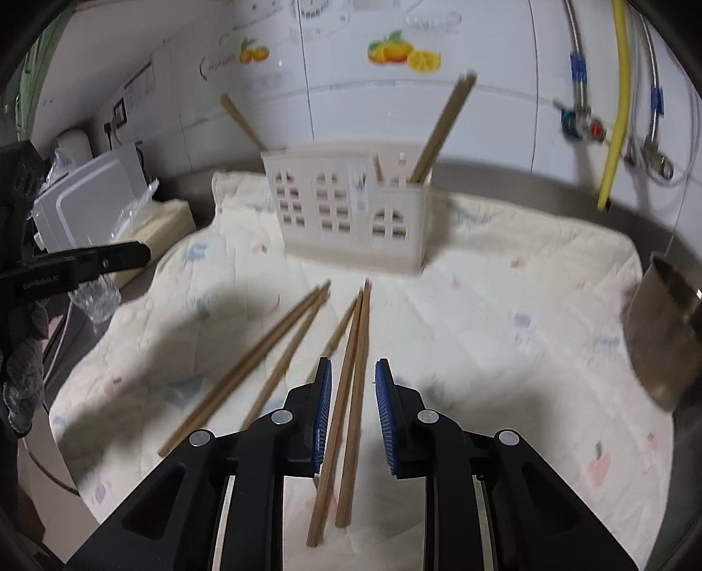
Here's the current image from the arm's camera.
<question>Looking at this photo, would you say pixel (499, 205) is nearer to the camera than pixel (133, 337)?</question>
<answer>no</answer>
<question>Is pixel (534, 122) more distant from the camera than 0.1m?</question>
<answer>yes</answer>
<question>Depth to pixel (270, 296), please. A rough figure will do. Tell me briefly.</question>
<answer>0.30m from the camera.</answer>
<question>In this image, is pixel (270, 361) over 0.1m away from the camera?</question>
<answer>yes</answer>
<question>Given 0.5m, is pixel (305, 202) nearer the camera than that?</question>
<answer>yes</answer>
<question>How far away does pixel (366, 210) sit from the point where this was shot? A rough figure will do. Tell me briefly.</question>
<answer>That's 0.27m.</answer>
